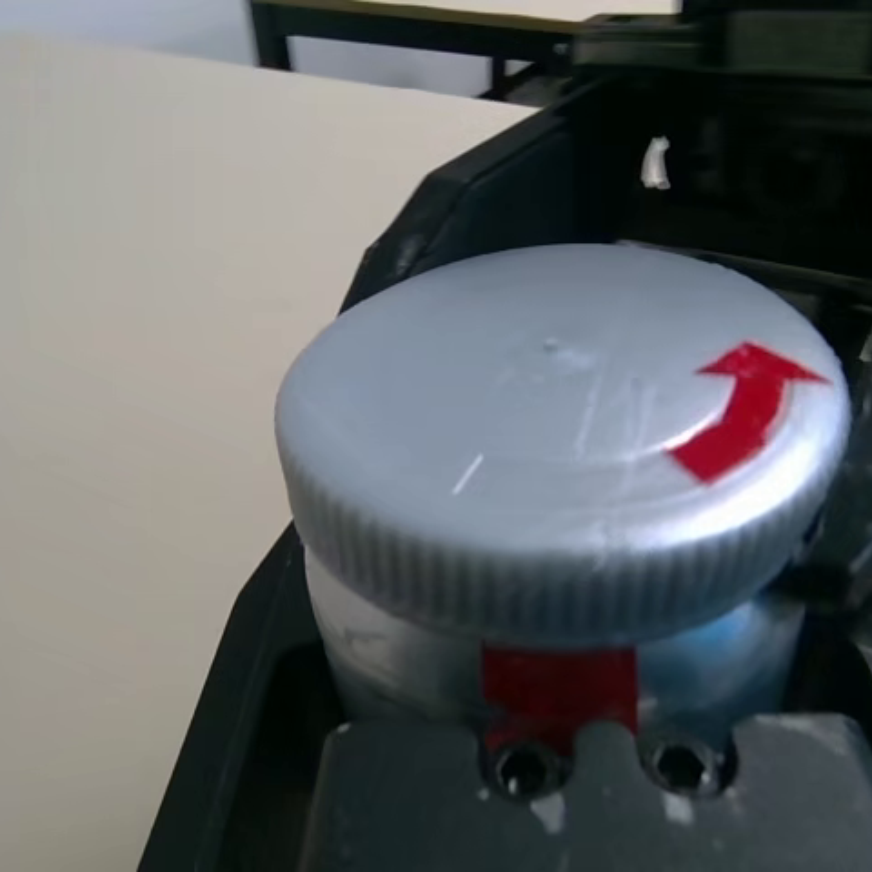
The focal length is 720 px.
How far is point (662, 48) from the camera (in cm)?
12.4
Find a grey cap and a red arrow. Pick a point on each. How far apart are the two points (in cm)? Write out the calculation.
Grey cap: at (554, 445), depth ≈ 6.5 cm
Red arrow: at (716, 449), depth ≈ 6.4 cm
Gap across the image ≈ 1.4 cm
Depth gap = 6.5 − 6.4 = 0.1 cm
Total distance = √(gap across the image² + depth gap²) = √(1.4² + 0.1²) = 1.4 cm
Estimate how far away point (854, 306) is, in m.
0.132
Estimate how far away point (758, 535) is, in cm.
6.0
